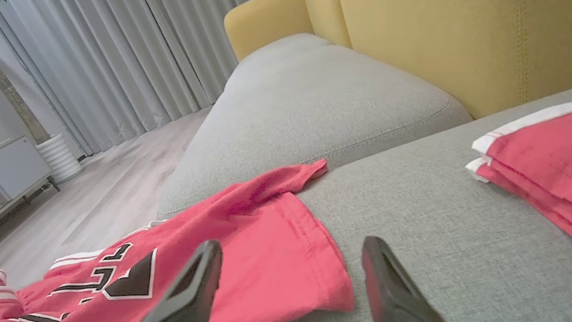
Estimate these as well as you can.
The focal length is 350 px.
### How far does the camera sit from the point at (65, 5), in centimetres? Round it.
About 330 cm

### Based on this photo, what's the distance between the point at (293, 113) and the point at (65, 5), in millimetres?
About 3516 mm

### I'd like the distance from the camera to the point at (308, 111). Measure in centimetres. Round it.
About 66 cm

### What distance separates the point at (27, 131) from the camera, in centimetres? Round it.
About 298 cm

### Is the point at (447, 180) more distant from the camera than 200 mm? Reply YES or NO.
YES

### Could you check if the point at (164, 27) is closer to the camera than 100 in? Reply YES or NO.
NO

